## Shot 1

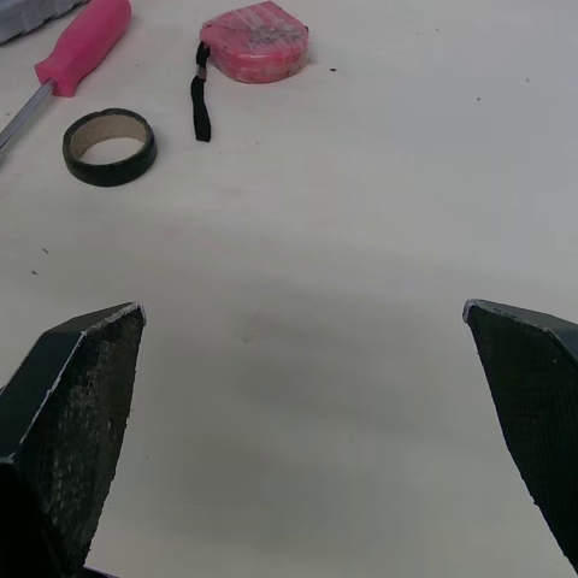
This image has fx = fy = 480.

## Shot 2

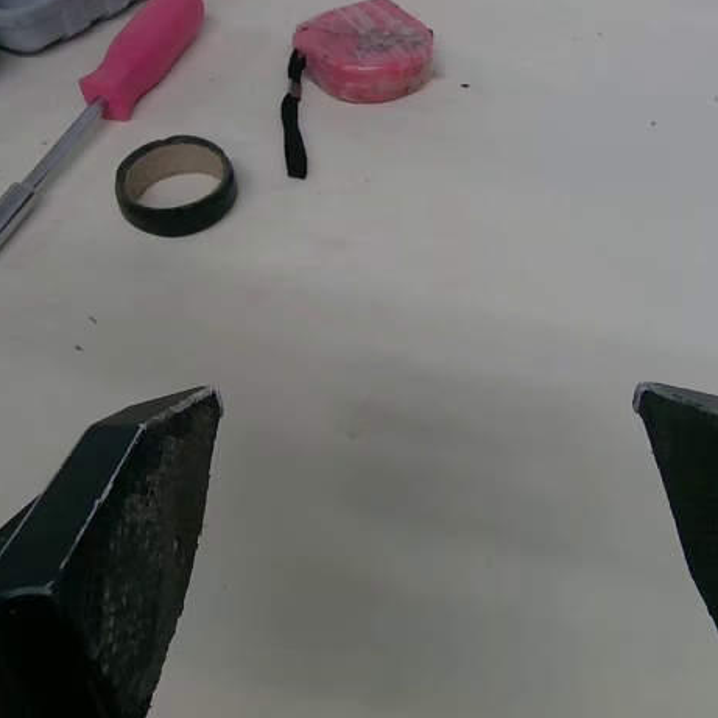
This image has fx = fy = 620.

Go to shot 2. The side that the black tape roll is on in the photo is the left.
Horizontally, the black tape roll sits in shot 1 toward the left.
